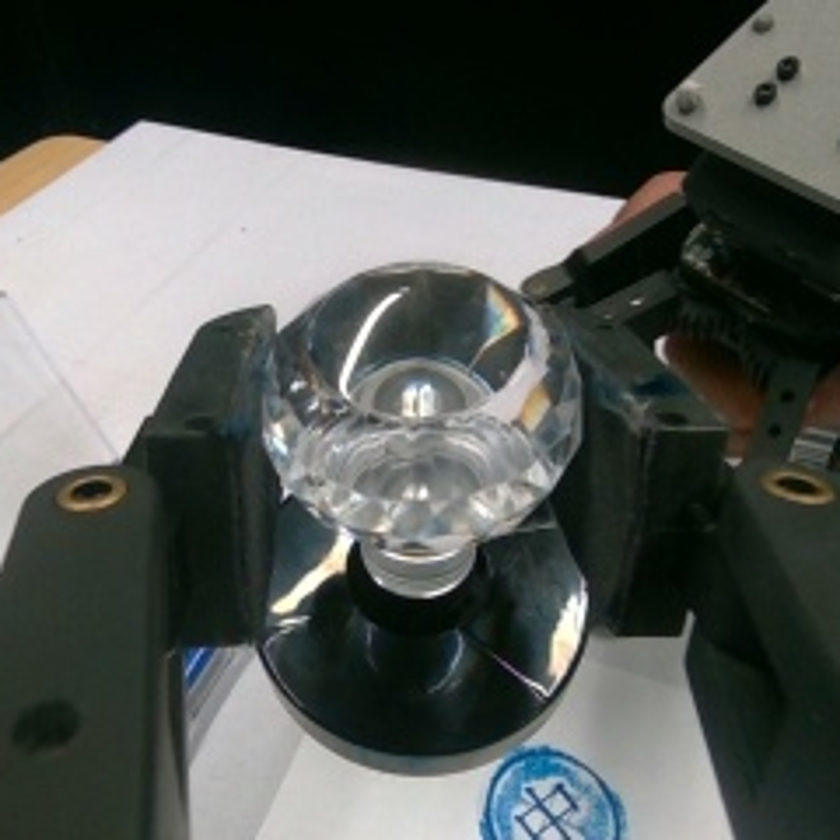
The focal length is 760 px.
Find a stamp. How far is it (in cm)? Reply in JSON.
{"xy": [551, 799], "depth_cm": 23.4}
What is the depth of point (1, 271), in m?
0.458
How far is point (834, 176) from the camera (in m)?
0.145
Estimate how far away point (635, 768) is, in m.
0.240
